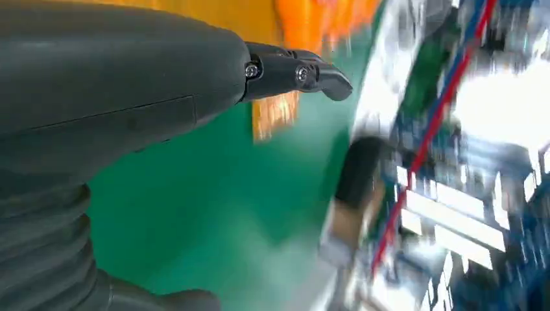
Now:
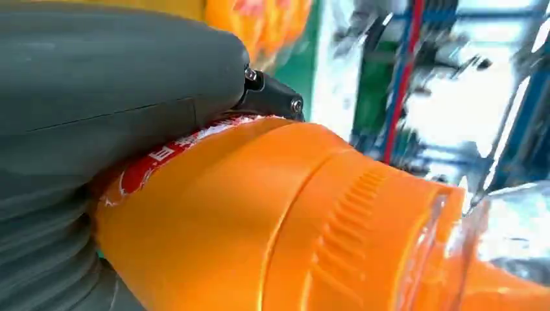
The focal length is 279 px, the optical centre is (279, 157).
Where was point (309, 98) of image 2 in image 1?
[360, 81]
